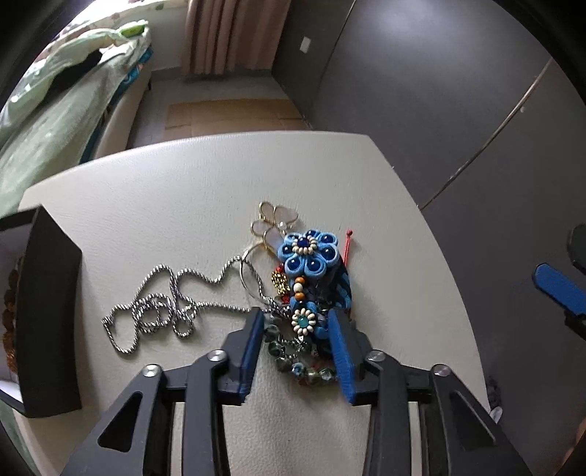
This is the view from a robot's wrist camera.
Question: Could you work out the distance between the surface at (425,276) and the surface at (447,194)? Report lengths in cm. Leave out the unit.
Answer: 43.1

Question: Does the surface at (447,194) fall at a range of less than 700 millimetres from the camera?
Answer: yes

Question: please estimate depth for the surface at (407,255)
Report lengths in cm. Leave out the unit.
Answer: 17.7

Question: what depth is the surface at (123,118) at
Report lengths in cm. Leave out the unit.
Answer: 49.0

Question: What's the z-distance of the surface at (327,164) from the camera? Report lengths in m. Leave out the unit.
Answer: 0.201

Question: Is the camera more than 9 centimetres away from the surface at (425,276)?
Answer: yes

